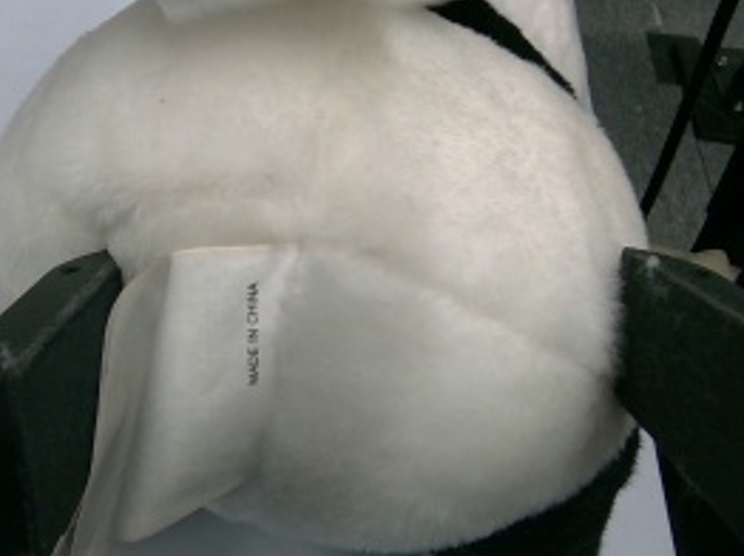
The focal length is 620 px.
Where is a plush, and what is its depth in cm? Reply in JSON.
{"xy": [345, 140], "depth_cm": 8.5}
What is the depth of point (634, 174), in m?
1.16
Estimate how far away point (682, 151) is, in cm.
119.2
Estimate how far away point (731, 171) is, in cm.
45.9
